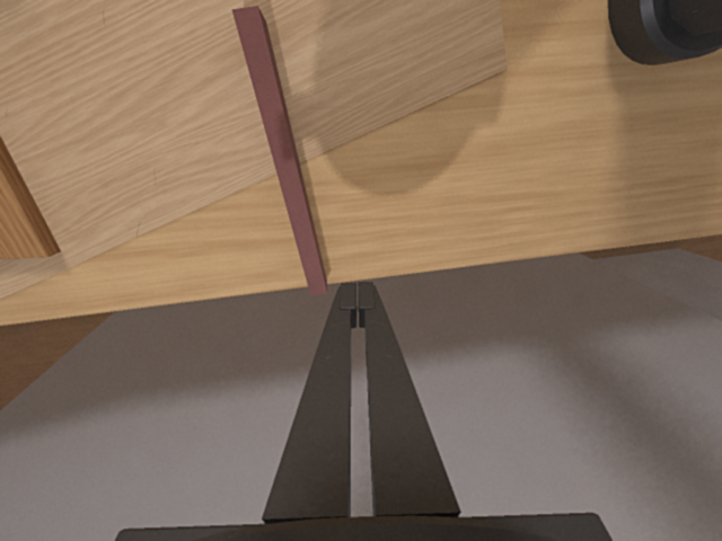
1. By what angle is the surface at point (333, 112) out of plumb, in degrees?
90°
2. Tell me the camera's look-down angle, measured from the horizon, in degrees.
62°
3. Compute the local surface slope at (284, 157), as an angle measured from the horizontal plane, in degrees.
0°
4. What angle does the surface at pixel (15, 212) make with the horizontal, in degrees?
1°
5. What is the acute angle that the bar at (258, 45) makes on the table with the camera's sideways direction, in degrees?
82°
